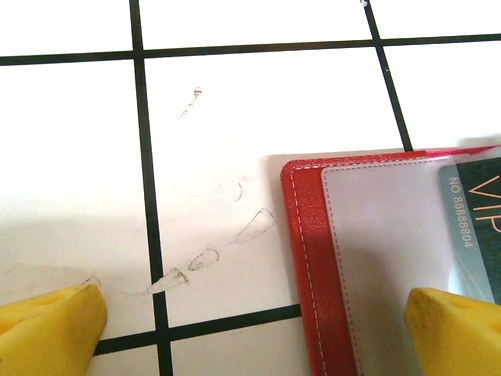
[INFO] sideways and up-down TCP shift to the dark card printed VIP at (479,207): 7.7 centimeters to the right, 2.0 centimeters up.
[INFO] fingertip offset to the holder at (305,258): 1.7 centimeters to the right, 0.9 centimeters up, 1.0 centimeters forward.
